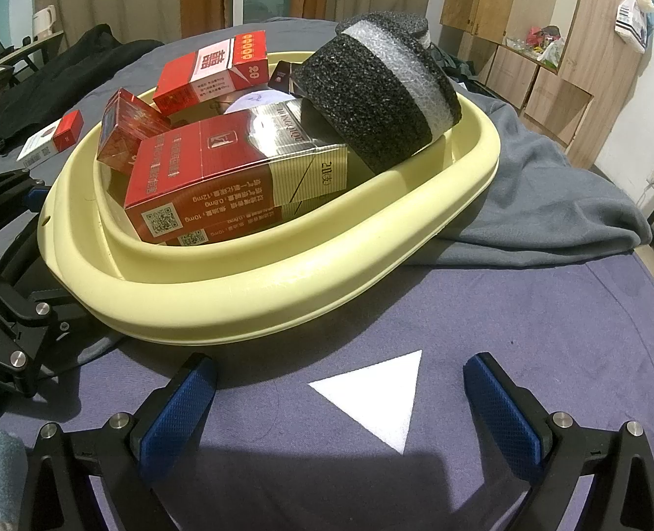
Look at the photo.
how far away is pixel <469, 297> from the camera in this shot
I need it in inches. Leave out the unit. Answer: 6
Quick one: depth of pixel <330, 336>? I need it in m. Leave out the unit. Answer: 0.14
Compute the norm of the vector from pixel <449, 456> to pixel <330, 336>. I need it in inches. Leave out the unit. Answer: 3
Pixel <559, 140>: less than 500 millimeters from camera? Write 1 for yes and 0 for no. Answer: 0
